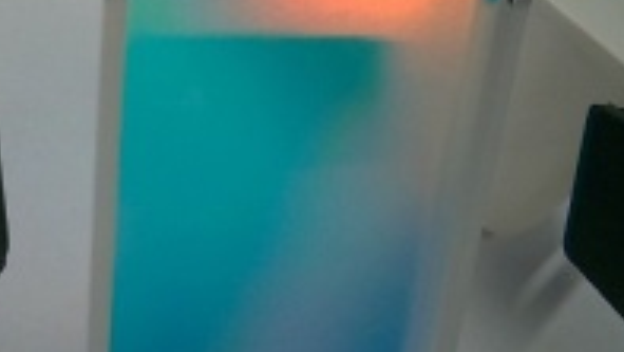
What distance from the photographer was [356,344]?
0.138 m

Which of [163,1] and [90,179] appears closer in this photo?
[163,1]

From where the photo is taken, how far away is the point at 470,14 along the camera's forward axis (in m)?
0.123

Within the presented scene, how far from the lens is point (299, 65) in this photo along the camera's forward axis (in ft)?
0.385

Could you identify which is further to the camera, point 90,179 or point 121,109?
point 90,179

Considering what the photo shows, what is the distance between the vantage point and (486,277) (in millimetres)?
291

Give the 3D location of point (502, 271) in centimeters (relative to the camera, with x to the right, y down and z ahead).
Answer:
(7.7, 3.9, 29.9)

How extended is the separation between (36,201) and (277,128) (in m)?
0.113

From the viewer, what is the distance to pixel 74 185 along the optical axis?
0.212 metres

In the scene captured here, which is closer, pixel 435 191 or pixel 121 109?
pixel 121 109

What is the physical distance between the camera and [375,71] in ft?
0.400

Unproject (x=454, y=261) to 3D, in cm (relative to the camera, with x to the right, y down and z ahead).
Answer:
(2.7, 1.6, 13.9)

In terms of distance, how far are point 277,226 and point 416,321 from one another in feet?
0.119

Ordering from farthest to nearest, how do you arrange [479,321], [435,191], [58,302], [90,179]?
[479,321]
[90,179]
[58,302]
[435,191]

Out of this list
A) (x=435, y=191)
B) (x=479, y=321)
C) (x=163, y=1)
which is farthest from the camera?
(x=479, y=321)

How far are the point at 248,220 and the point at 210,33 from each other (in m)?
0.034

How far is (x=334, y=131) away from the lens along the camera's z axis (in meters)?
0.123

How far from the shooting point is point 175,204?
118 millimetres

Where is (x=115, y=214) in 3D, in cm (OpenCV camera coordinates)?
(-3.4, 0.7, 11.5)

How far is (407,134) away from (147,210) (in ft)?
0.159

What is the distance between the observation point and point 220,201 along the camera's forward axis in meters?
0.121

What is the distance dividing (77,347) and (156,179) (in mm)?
87

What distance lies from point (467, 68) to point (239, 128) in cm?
4.2
